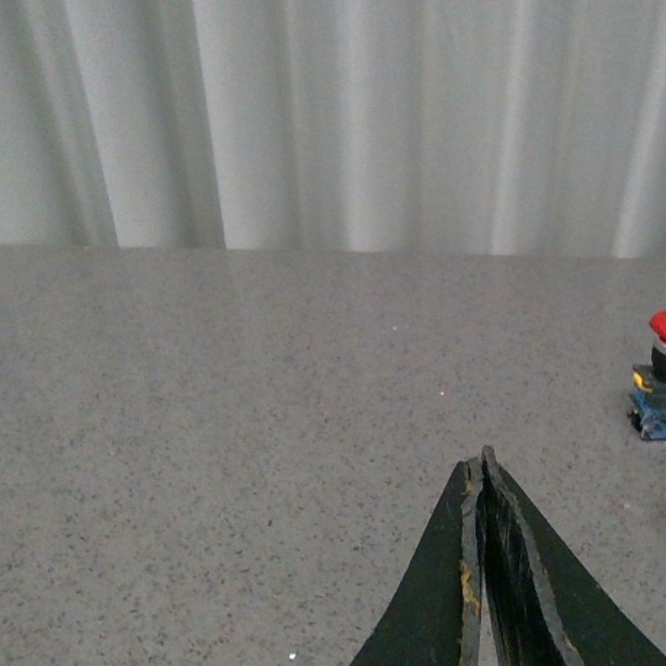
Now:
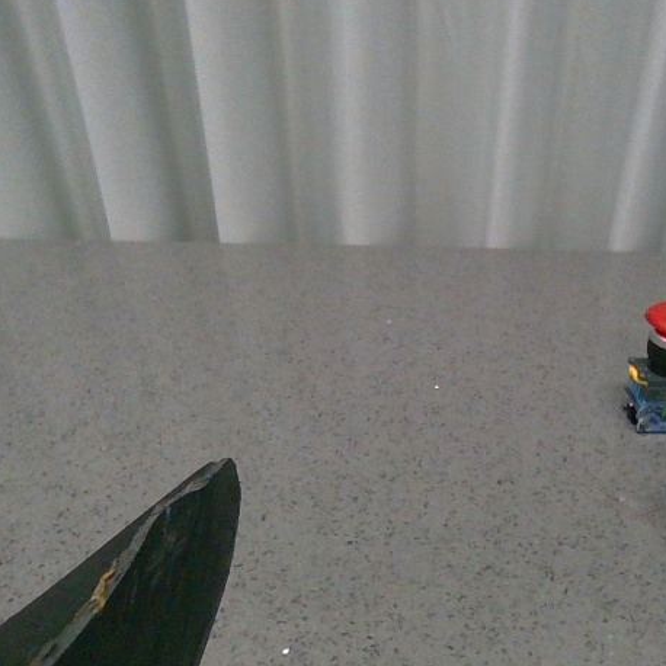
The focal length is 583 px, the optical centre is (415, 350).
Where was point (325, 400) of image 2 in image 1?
[330, 406]
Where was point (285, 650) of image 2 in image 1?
[292, 655]
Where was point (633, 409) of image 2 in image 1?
[637, 416]
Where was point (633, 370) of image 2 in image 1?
[637, 377]
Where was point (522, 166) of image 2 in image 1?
[527, 173]
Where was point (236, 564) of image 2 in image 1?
[243, 570]
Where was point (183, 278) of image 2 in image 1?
[190, 284]
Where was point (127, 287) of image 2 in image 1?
[134, 293]
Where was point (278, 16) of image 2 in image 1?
[285, 25]
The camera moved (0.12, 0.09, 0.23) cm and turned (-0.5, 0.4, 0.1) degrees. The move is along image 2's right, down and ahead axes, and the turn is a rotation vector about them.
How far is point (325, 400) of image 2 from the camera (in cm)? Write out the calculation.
Match in image 1: (330, 406)
Lens distortion: small
Corrected for the turn = (330, 406) rotated by (0.5, -0.4, -0.1) degrees = (326, 401)
Shift in x = 326 − 325 = 1 px, too small to triangulate
Estimated depth ≈ 39.2 cm
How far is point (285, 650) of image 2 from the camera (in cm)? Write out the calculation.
Match in image 1: (292, 655)
Lens distortion: small
Corrected for the turn = (292, 655) rotated by (0.5, -0.4, -0.1) degrees = (289, 649)
Shift in x = 289 − 285 = 4 px, too small to triangulate
Estimated depth ≈ 23.5 cm
